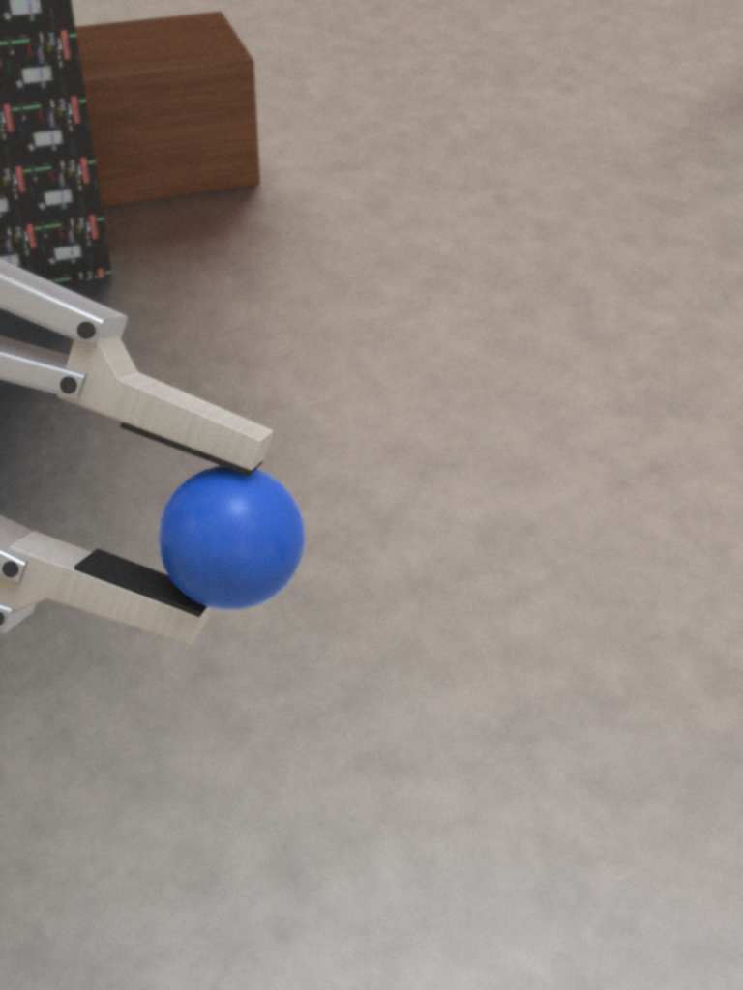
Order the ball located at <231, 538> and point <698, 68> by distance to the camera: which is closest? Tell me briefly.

It's the ball located at <231, 538>.

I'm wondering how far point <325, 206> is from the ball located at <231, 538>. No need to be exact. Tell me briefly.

I get 2.0m.

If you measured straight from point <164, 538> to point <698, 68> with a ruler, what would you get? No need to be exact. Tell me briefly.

I'd say 2.7m.

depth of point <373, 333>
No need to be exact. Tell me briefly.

Around 1.9m.

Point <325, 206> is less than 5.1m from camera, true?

yes

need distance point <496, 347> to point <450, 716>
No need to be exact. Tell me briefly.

About 0.7m.

